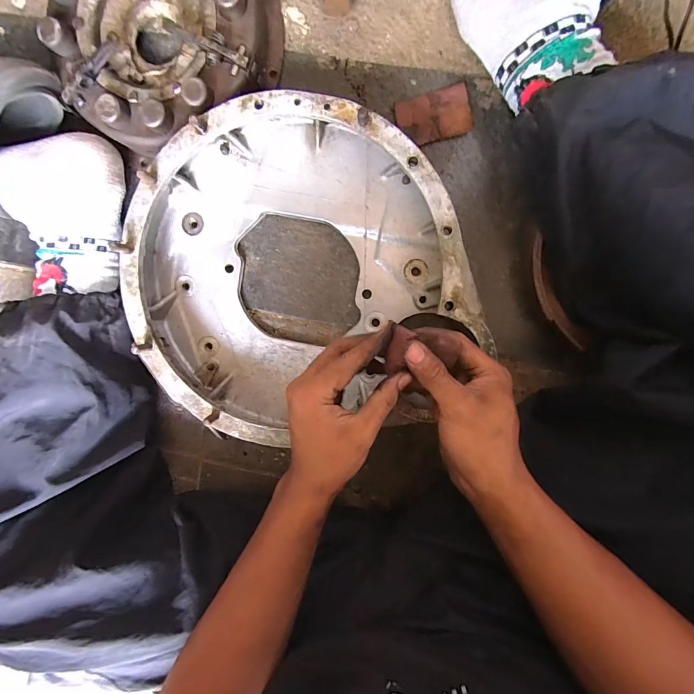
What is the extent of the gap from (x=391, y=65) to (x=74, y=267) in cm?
40.9

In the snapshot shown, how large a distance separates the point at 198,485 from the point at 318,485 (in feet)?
0.908

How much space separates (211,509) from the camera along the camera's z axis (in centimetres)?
43.6

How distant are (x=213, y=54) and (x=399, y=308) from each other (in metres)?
0.321

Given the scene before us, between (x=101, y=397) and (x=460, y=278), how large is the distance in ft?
1.308

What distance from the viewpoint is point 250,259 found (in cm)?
46.1

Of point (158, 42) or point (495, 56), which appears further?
point (158, 42)

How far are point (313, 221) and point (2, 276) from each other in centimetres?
43.2

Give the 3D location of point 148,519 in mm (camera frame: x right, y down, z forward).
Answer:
(-240, 208, 463)

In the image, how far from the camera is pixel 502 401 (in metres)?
0.291

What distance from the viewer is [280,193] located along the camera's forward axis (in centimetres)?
43.5

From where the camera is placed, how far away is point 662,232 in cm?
29.9

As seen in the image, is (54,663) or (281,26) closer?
(54,663)

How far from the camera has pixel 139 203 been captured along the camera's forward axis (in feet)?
1.291

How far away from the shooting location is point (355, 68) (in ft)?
1.384

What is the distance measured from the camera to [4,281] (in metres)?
0.516

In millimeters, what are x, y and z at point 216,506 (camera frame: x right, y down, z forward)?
(-151, 184, 441)

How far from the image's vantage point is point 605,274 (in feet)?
1.141

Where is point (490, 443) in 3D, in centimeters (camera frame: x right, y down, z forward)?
(10.5, 7.0, 27.9)

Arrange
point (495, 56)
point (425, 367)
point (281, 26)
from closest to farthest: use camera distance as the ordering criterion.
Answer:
point (425, 367)
point (495, 56)
point (281, 26)

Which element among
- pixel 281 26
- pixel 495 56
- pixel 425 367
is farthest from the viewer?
pixel 281 26

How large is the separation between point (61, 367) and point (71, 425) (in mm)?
63

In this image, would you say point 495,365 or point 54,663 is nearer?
point 495,365
